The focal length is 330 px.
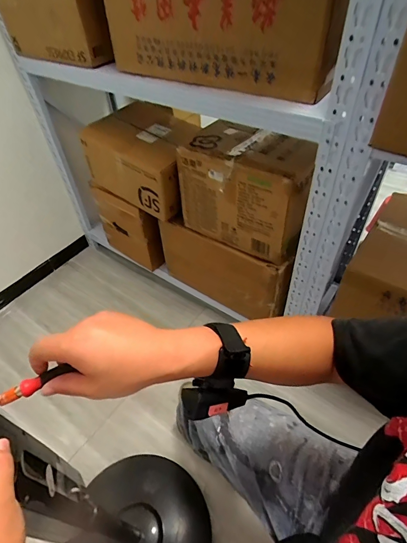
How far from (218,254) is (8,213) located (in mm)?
1014

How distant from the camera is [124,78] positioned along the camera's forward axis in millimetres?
933

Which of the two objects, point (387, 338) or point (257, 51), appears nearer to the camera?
point (387, 338)

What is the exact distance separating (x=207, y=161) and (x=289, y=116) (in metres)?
0.28

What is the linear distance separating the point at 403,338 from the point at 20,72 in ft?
4.68

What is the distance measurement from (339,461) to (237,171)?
67.8 cm

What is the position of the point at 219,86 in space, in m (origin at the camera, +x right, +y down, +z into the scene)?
(0.038, -0.442, 0.792)

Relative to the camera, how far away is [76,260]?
1.71 meters

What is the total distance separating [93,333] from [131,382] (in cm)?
5.6

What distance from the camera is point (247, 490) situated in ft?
1.91

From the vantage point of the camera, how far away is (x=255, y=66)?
0.70 m

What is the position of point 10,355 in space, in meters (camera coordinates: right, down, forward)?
(-0.799, 0.348, 1.369)

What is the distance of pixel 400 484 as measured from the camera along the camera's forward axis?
0.27 m

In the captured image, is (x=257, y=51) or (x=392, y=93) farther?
(x=257, y=51)

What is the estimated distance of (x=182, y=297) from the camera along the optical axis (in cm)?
152.9

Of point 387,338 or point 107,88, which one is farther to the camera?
point 107,88

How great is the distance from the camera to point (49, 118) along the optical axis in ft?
4.24

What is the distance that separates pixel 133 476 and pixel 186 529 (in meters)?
0.21

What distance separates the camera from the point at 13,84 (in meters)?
1.24

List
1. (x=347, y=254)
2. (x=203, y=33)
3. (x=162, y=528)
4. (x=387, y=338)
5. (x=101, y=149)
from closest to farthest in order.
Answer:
(x=387, y=338)
(x=203, y=33)
(x=162, y=528)
(x=101, y=149)
(x=347, y=254)

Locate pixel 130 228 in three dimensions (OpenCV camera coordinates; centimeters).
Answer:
(-29.5, -17.1, 133.2)

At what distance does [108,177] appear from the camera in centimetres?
118.3

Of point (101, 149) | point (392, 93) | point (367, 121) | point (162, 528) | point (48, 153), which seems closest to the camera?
point (392, 93)
